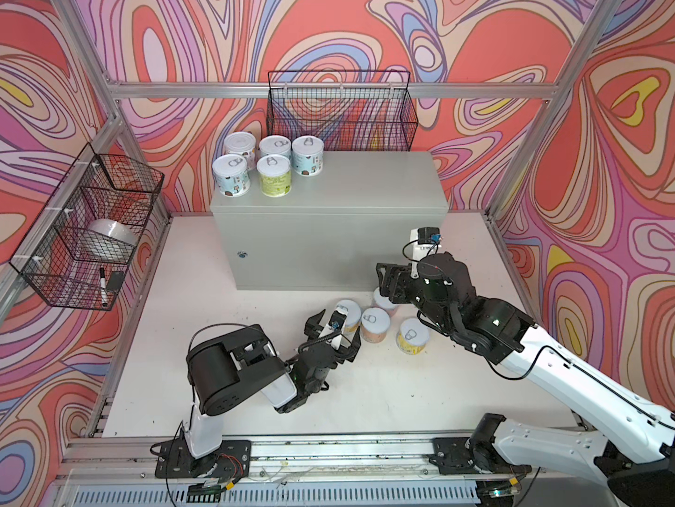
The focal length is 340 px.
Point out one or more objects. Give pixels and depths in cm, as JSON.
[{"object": "pink can", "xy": [380, 300], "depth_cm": 95.0}, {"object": "yellow can", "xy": [412, 337], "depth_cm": 87.9}, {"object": "grey metal cabinet box", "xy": [369, 198], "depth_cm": 78.5}, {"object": "white tape roll", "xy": [106, 238], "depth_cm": 70.7}, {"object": "aluminium base rail", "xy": [155, 472], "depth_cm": 72.6}]
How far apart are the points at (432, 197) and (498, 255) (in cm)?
50.2
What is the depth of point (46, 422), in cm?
70.7
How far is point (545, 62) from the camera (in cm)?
89.6
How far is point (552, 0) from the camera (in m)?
0.79
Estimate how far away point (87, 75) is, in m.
0.85
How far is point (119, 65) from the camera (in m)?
0.88
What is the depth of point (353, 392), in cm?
85.3
